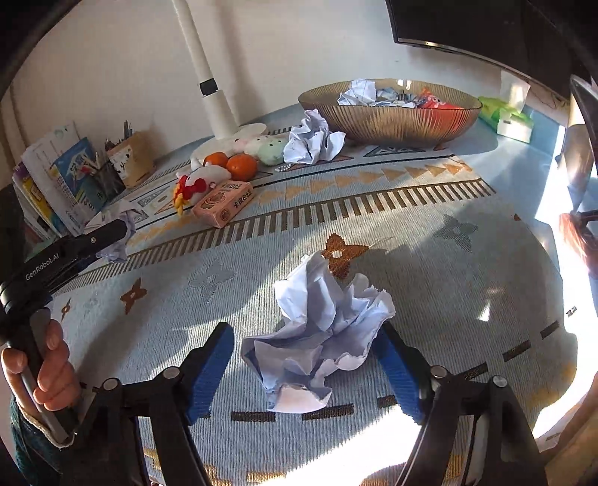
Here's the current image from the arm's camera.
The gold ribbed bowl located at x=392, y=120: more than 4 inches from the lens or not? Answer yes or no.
Yes.
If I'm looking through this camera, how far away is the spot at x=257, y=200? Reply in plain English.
It's about 9.2 inches away.
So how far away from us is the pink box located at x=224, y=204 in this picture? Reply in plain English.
The camera is 8.2 inches from the pink box located at x=224, y=204.
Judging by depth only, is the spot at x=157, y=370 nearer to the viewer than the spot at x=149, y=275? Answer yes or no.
Yes.
